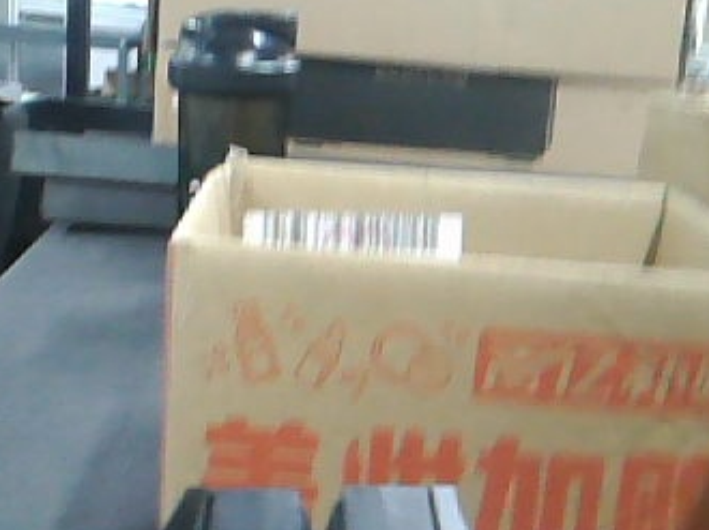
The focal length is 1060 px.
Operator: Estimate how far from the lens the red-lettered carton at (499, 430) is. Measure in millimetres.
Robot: 328 millimetres
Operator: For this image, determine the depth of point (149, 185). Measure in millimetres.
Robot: 855 millimetres
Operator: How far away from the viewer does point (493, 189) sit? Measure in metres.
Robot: 0.449 metres
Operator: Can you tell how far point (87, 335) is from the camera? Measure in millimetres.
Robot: 672 millimetres
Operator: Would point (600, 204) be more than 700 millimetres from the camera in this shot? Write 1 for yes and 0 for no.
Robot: 0
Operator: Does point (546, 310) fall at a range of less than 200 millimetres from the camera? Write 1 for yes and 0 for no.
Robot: 0
